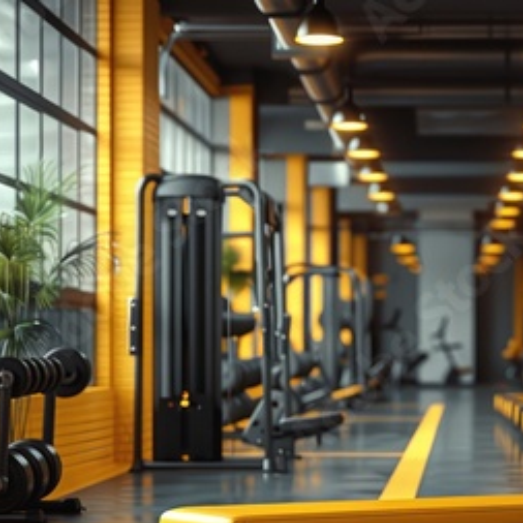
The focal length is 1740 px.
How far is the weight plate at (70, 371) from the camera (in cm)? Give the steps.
Endpoints: (68, 346), (68, 398)
Physical size ≈ 30.2 cm
Size in pixels = 398 - 346 = 52 px
Depth = focal length · physical size / size in pixels = 1740 · 30.2 / 52 = 1010.5 cm
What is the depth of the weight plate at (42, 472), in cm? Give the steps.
Endpoints: (19, 440), (47, 496)
Physical size ≈ 34.7 cm
Size in pixels = √((47 - 19)² + (496 - 440)²) = 63 px
Depth = focal length · physical size / size in pixels = 1740 · 34.7 / 63 = 958.4 cm
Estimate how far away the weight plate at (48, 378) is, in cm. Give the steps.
Endpoints: (46, 357), (50, 393)
Physical size ≈ 20.7 cm
Size in pixels = √((50 - 46)² + (393 - 357)²) = 36 px
Depth = focal length · physical size / size in pixels = 1740 · 20.7 / 36 = 1000.5 cm
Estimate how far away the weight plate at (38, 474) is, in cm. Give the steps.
Endpoints: (17, 441), (42, 498)
Physical size ≈ 34.0 cm
Size in pixels = √((42 - 17)² + (498 - 441)²) = 62 px
Depth = focal length · physical size / size in pixels = 1740 · 34.0 / 62 = 954.2 cm
